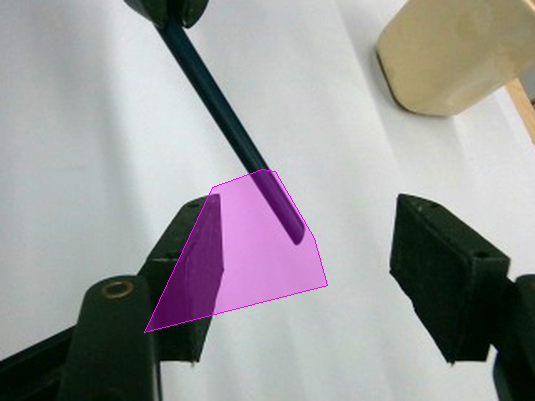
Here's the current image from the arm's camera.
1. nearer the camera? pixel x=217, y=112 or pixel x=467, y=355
pixel x=467, y=355
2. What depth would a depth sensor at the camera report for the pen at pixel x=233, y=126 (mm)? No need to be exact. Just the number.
113
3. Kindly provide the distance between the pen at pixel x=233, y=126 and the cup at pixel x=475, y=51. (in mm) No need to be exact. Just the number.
204
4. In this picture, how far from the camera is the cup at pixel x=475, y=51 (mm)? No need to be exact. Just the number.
233
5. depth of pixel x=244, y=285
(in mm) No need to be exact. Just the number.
185
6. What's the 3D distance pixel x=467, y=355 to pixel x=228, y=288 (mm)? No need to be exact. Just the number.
124
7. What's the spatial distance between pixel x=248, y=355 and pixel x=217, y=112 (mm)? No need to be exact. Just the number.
117
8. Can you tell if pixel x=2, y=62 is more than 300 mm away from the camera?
No
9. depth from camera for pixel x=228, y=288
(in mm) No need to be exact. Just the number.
181
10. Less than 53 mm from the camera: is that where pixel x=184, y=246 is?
No
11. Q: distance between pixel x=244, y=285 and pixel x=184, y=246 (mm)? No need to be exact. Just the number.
117
